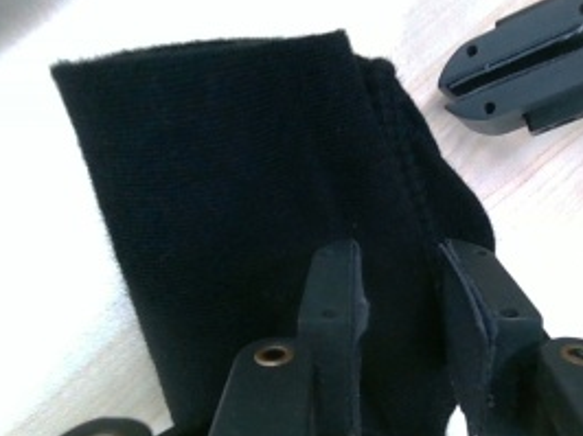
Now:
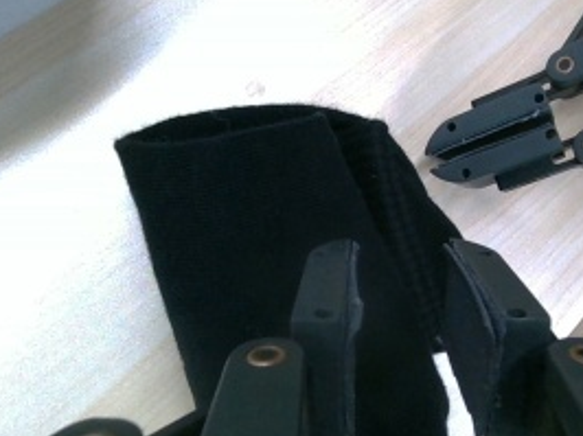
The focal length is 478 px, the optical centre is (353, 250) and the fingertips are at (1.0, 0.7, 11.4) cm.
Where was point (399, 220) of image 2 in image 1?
[409, 186]
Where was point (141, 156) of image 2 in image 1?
[86, 89]
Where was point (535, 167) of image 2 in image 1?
[577, 100]
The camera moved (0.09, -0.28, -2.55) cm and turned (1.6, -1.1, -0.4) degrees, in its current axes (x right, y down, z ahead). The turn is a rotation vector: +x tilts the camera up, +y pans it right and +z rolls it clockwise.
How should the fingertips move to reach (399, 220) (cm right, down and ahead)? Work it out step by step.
In image 1: (409, 186)
Lens distortion: small
Without the rotation = (409, 186) rotated by (-1.6, 1.1, 0.4) degrees = (419, 200)
Parallax in x = 419 - 399 = 20 px
Pixels from centre = 419 - 353 = 66 px
Depth = (focal length * move right - pixels from centre * move ahead) / parallax = (478 * 0.09 - 66 * (-2.55)) / 20 = (43.02 - (-168.3)) / 20 = 211.32 / 20 = 10.6 cm
Right of the camera = (x - centre x) * depth / focal length = (399 - 353) * 10.6 / 478 = 1.0 cm
Down from the camera = (y - centre y) * depth / focal length = (220 - 250) * 10.6 / 478 = -0.7 cm
From the fingertips = (right, down, depth) - fingertips = (1.0, -0.7, 10.6) - (1.0, 0.7, 11.4) = (0.0, -1.4, -0.8) cm
Between the fingers? maybe
